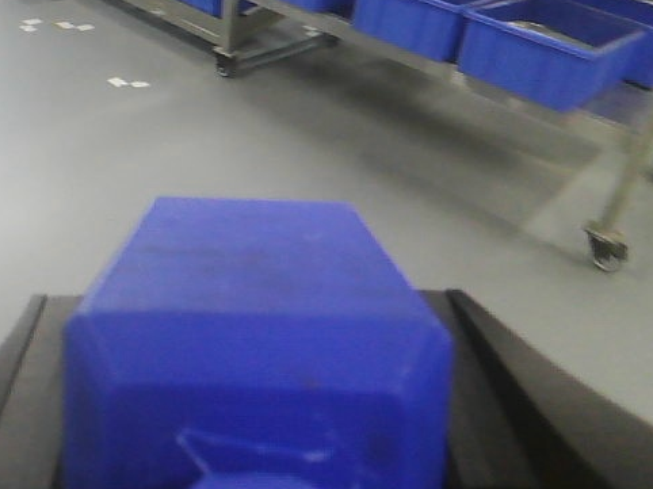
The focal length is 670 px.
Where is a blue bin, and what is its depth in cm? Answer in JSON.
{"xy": [251, 339], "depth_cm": 8.0}
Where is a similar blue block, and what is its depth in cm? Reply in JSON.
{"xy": [411, 7], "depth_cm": 185.1}
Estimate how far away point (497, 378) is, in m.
0.09
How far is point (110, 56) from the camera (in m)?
2.62
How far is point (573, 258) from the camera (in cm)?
178.1
